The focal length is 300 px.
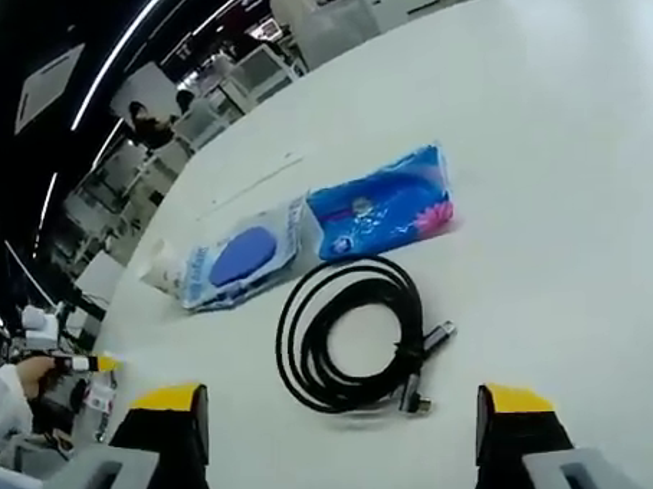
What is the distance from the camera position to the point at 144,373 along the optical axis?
380 millimetres

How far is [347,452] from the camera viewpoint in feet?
0.541

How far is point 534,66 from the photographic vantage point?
0.927ft

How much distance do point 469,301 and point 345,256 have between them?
0.388 feet

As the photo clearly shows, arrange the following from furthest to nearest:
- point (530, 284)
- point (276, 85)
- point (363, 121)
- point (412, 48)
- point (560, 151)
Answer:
point (276, 85) > point (412, 48) > point (363, 121) > point (560, 151) > point (530, 284)

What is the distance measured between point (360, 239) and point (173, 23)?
585.7 centimetres

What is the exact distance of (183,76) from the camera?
3.054m

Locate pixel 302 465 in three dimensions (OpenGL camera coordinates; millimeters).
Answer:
(-18, -157, -174)

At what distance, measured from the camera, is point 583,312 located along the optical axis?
0.129m

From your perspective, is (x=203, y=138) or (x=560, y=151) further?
(x=203, y=138)

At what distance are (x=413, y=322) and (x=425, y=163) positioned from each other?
14.1cm

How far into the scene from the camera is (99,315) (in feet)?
2.603

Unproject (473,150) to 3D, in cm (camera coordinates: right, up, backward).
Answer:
(14.4, 9.3, -26.3)

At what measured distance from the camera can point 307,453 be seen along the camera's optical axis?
0.179m

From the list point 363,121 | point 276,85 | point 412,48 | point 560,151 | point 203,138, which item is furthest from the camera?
point 203,138

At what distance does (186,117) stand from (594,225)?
3374 millimetres

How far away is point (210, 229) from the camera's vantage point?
524 millimetres

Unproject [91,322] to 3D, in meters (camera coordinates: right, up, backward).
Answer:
(-1.811, -0.584, -1.753)

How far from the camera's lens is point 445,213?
22.6 cm

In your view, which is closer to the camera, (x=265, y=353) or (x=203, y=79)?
(x=265, y=353)

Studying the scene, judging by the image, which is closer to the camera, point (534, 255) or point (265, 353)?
point (534, 255)

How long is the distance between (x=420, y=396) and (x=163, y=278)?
1.173 feet

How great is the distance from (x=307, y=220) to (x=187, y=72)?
3811 millimetres
